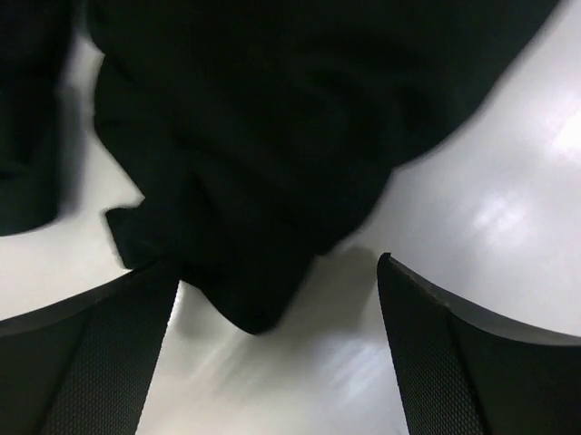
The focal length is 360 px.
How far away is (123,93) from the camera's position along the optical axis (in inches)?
5.70

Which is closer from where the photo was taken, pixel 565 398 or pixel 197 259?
pixel 565 398

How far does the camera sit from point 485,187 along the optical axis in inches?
5.84

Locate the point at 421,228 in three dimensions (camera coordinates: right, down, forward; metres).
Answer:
(0.055, 0.003, 0.151)

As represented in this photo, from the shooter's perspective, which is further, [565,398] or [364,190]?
[364,190]

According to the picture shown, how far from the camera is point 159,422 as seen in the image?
16.2 centimetres

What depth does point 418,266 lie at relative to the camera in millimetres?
152

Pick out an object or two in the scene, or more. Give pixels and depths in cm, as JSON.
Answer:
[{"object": "shorts", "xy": [253, 181], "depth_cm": 14.1}]

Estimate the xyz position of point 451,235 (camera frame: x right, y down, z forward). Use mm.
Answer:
(68, 6, 150)

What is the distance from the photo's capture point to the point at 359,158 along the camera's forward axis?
0.140m

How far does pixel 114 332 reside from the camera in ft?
0.316

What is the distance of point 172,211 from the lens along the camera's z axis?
0.142 m

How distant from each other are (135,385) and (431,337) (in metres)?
0.088

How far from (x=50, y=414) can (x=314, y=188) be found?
0.104 meters

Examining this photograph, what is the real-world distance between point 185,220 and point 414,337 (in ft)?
0.306

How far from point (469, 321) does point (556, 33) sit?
13.4 centimetres

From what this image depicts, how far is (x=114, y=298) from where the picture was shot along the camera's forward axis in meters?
0.097

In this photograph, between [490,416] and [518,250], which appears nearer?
[490,416]
